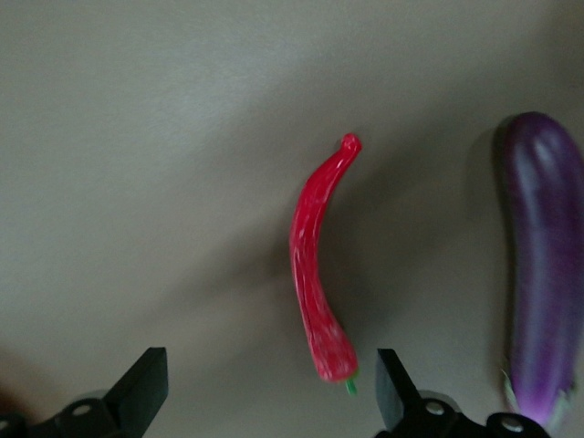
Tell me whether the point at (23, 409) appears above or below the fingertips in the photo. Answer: below
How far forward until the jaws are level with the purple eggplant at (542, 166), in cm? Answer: 3.2 cm
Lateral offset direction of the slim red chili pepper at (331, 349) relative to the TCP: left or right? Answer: right
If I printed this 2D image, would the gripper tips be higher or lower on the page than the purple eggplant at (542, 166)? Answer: lower
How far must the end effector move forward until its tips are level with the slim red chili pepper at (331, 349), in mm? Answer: 61 mm
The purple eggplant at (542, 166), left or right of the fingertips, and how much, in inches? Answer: right: 5.6 in
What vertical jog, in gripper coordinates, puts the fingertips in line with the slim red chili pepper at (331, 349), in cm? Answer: down: 2.4 cm
